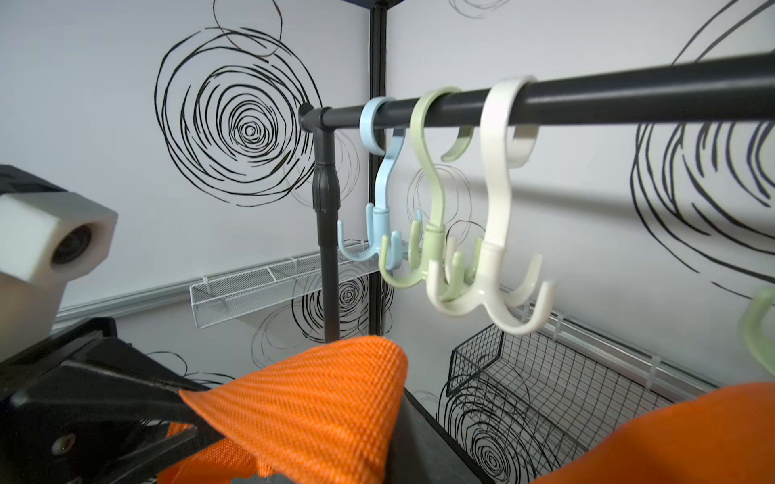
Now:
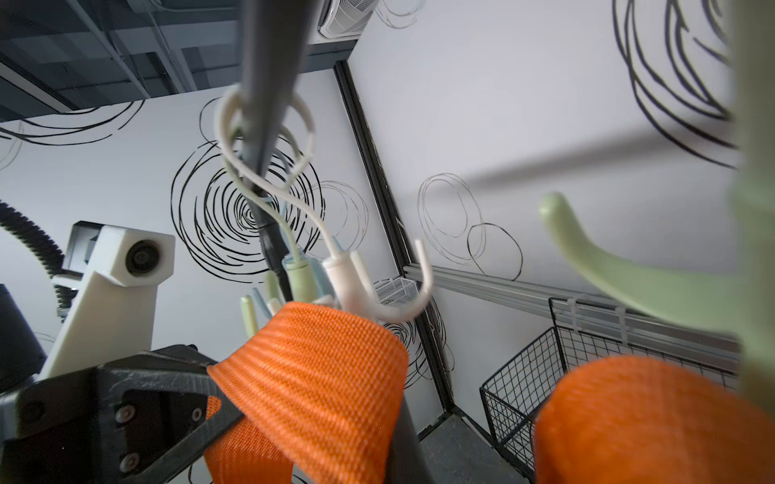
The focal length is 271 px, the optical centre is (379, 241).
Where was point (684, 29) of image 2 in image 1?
[680, 146]
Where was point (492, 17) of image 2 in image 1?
[554, 58]
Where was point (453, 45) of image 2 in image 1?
[510, 61]
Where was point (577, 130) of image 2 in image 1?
[580, 180]
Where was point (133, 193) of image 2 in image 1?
[109, 49]
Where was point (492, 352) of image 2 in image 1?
[434, 325]
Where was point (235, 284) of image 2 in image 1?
[211, 199]
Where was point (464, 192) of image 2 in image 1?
[463, 190]
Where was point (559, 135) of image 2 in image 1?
[566, 178]
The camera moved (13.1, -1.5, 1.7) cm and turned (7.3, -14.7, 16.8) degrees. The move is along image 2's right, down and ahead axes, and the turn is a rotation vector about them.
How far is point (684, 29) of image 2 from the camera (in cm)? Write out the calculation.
Same point in image 1: (680, 146)
Lens distortion: small, but non-square pixels can throw off triangulation
Estimated depth ≈ 21.5 cm
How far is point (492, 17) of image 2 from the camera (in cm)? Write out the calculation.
Same point in image 1: (554, 58)
Lens distortion: small, but non-square pixels can throw off triangulation
Estimated depth ≈ 33.5 cm
